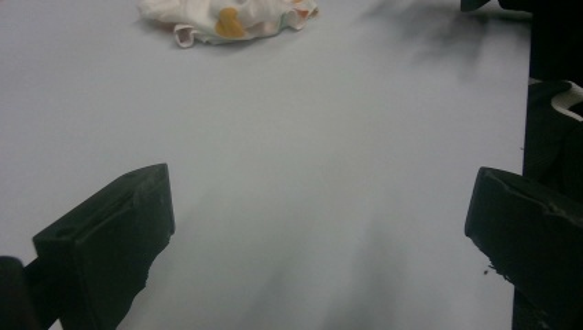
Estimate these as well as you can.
The estimated depth of pixel (297,226) from the camera is 15 cm.
Of pixel (219,63) and pixel (209,142), nearest the camera position is pixel (209,142).
In this image, the depth of pixel (523,28) is roughly 33 cm.
distance from pixel (219,63) to pixel (147,140) is roughly 10 cm
Comparing how far pixel (277,37) and pixel (147,140) are from the camera, the nearer is pixel (147,140).
